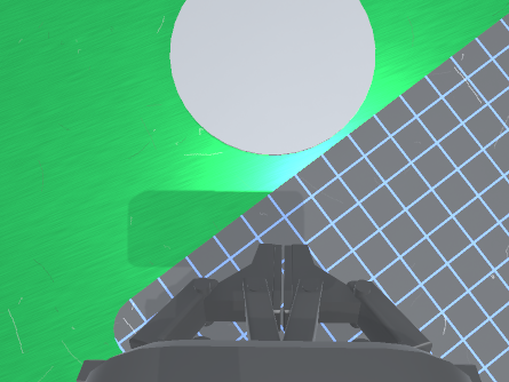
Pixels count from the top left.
[request] How far would my fingertips travel in a straight line to get to the coaster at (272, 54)?
[reply] Approximately 10.9 cm
[request] Straight-line distance, gripper fingertips to the surface at (4, 114)?
[reply] Approximately 16.1 cm
[request] How far am I from the surface at (335, 80), measured at the fingertips?
[reply] Approximately 10.2 cm
